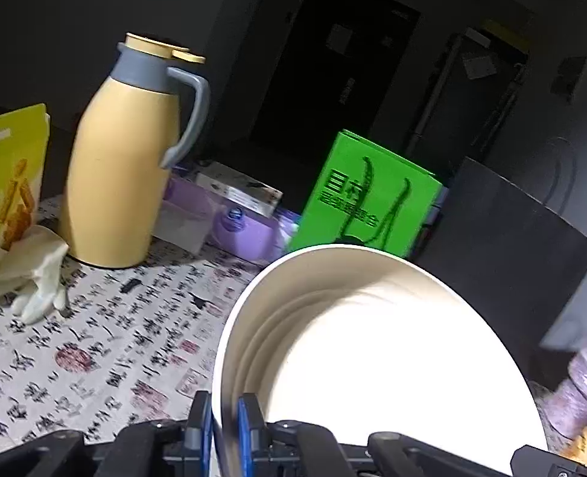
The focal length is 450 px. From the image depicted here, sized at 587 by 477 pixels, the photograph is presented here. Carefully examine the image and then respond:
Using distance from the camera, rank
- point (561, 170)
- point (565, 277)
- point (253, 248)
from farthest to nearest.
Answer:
point (561, 170), point (253, 248), point (565, 277)

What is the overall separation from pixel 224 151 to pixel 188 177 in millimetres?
3006

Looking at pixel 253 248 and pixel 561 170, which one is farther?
pixel 561 170

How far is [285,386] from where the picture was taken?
189 mm

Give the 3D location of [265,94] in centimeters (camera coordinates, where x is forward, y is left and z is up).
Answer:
(453.5, 26.1, 150.1)

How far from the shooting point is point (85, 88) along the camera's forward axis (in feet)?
9.11

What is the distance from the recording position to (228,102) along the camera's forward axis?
12.451ft

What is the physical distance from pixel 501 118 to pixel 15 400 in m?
3.40

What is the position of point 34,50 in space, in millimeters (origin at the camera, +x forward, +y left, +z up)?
(2678, 1796, 1434)

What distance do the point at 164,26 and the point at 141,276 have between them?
254.2cm

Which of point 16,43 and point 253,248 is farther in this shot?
point 16,43

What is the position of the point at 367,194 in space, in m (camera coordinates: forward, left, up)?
(0.697, -0.116, 0.069)

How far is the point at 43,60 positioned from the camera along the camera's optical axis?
2.70m

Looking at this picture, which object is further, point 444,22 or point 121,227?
point 444,22

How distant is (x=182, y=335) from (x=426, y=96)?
3106 millimetres

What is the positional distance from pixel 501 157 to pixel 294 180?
1637mm

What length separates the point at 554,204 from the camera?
6.291ft

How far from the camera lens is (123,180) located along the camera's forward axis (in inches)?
21.63

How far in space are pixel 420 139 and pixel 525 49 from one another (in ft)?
3.76

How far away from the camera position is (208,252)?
768 millimetres

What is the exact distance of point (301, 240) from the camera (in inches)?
28.98

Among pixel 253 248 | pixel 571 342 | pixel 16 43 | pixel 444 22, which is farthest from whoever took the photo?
pixel 444 22

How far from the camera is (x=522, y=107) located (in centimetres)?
275.6
